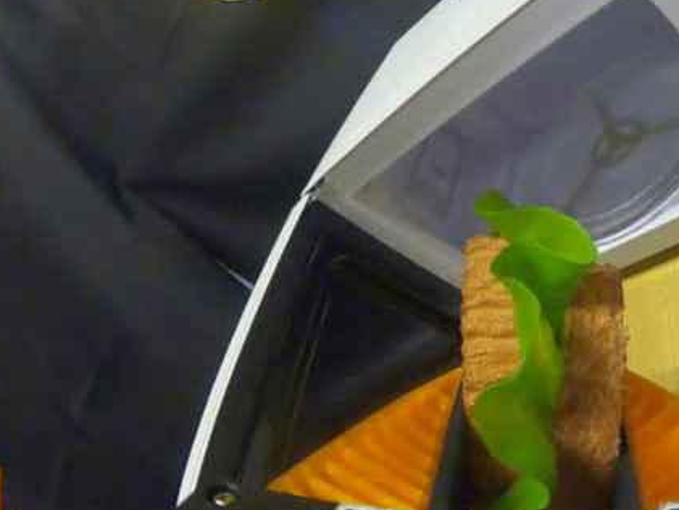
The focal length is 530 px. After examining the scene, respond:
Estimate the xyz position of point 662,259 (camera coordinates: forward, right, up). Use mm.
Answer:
(330, 236, -11)

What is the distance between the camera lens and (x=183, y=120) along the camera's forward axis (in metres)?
0.848

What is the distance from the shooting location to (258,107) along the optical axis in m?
0.778

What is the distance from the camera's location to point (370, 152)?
32.3cm

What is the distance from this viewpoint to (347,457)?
0.357 ft

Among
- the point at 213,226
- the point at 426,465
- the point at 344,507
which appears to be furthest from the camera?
the point at 213,226

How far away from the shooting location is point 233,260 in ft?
3.395

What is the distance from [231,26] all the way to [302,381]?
2.014ft

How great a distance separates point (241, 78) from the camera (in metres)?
0.741

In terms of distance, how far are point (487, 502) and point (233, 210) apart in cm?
89.9

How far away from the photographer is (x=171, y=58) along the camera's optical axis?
0.771 m

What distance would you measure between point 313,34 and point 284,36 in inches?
1.87

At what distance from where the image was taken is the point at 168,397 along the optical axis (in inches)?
43.45

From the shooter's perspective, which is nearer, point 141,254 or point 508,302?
point 508,302

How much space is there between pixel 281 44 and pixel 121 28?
0.341 meters

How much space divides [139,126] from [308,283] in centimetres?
74.4

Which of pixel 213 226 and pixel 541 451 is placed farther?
pixel 213 226

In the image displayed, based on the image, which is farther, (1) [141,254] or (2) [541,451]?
(1) [141,254]

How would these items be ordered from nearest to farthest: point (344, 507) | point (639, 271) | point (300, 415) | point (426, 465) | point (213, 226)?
point (344, 507) → point (426, 465) → point (300, 415) → point (639, 271) → point (213, 226)

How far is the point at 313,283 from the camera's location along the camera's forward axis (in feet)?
1.050

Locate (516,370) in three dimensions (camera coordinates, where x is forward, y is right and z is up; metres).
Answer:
(0.105, 0.036, -0.029)

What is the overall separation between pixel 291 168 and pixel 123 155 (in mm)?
394

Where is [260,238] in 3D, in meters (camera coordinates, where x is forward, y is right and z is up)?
(0.979, -0.151, 0.031)
